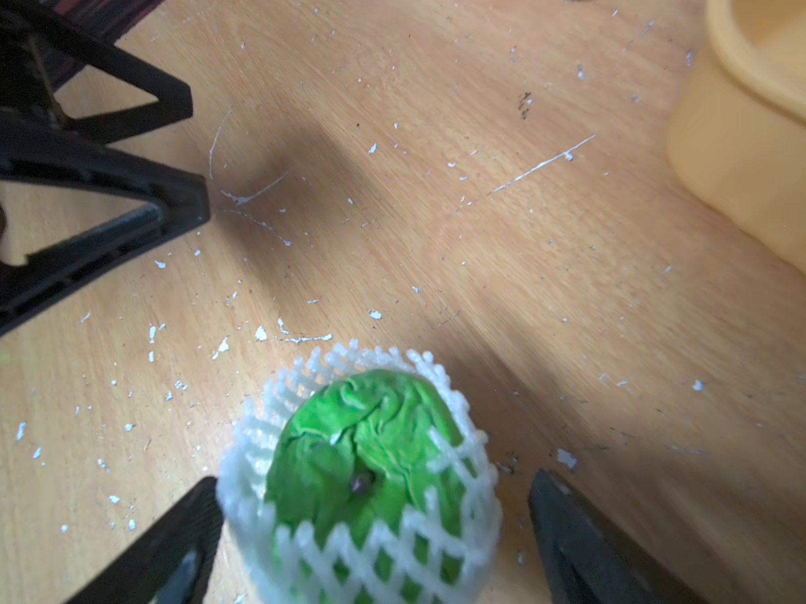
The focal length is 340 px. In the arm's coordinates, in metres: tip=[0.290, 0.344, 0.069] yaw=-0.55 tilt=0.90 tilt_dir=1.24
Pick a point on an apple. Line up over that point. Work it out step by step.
Apple: at (352, 444)
Spot straight below the gripper: (373, 491)
Gap right in the picture ≈ -0.004 m
Gap up in the picture ≈ 0.012 m
Picture right, in the arm's axes = (cos(yaw), sin(yaw)) = (cos(-0.55), sin(-0.55)) = (0.853, -0.523)
Picture up, in the arm's axes = (-sin(yaw), cos(yaw)) = (0.523, 0.853)
Move = gap right * picture right + gap up * picture up = -0.004 * (0.853, -0.523) + 0.012 * (0.523, 0.853) = (0.003, 0.012) m
Goal = tip + move = (0.290, 0.344) + (0.003, 0.012) = (0.293, 0.356) m
Distance to move = sqrt(0.003^2 + 0.012^2) = 0.012 m
Already lined up (within 0.02 m)? 0.012 < 0.02, so yes
